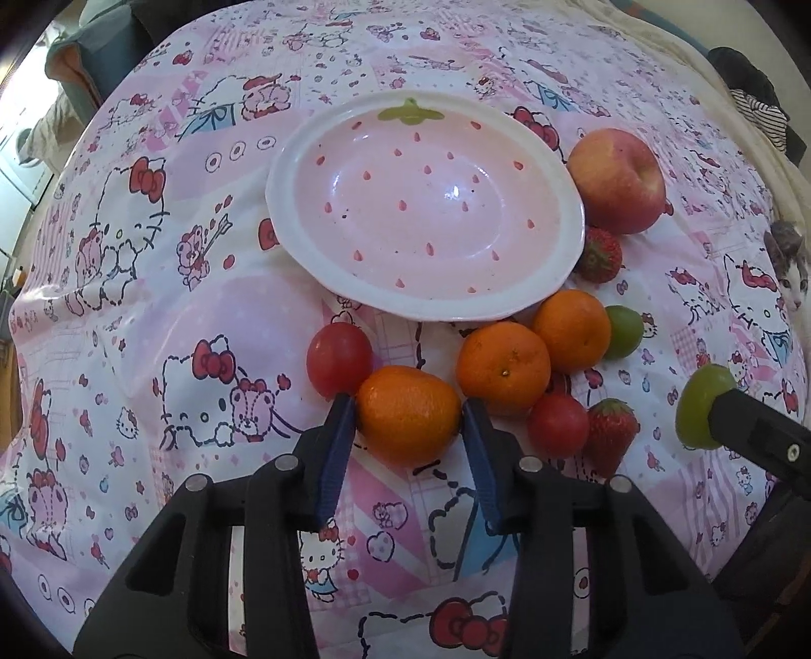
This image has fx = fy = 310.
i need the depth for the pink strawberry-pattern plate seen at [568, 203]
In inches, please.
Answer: Maybe 6.9in.
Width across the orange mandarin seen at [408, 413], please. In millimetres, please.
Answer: Best guess: 38mm.
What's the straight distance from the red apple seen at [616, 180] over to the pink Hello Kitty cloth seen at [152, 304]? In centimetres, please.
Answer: roughly 29.6cm
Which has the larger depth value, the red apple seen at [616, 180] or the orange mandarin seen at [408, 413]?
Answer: The red apple is further.
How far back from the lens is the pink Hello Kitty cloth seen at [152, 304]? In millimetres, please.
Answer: I'd say 139mm.
